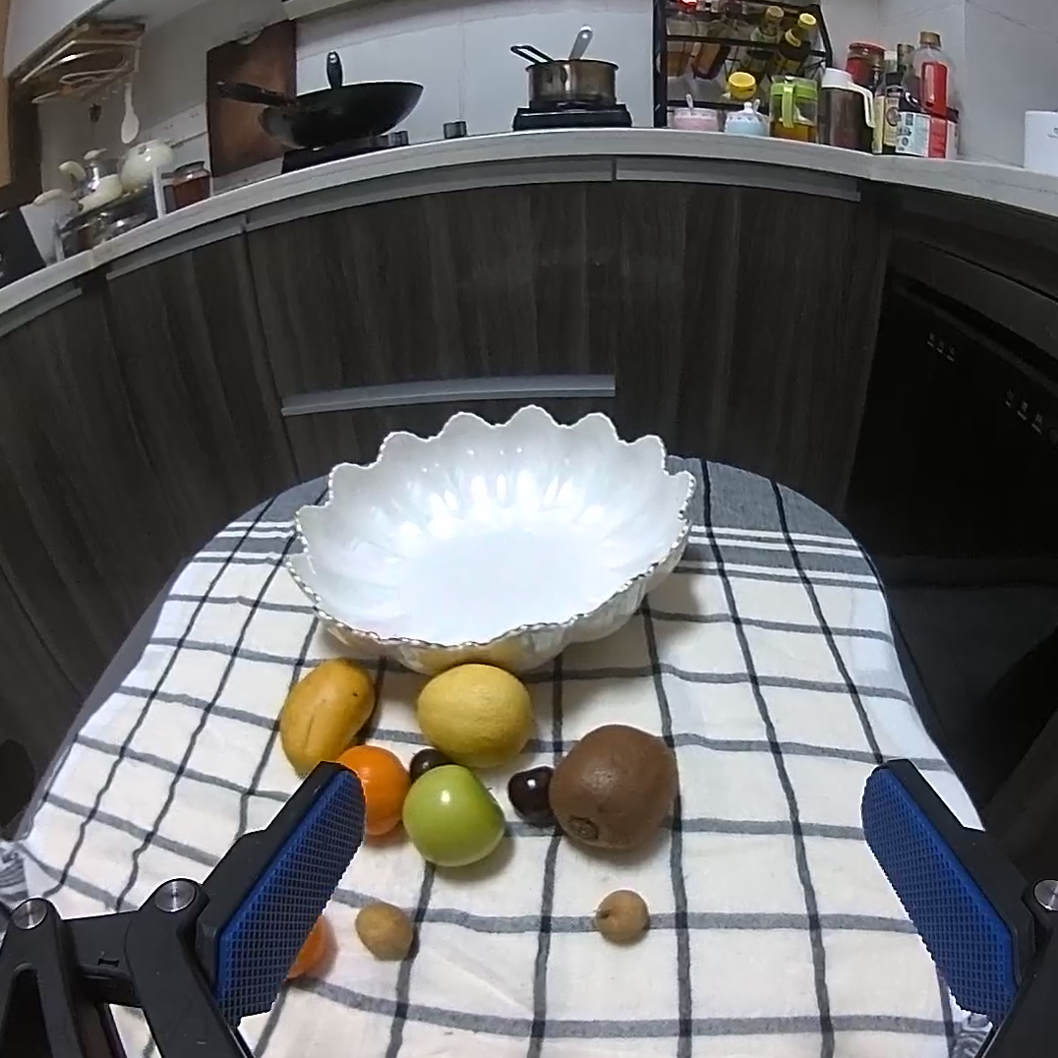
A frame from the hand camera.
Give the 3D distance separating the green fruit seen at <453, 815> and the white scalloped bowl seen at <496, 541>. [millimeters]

roughly 260 millimeters

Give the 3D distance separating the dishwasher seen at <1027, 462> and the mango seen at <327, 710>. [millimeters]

roughly 603 millimeters

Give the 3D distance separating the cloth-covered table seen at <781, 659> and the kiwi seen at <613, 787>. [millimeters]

roughly 166 millimeters

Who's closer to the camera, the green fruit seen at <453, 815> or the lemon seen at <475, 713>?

the green fruit

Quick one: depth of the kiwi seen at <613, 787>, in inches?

roughly 10.1 inches

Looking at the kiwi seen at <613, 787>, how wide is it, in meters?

roughly 0.062 meters

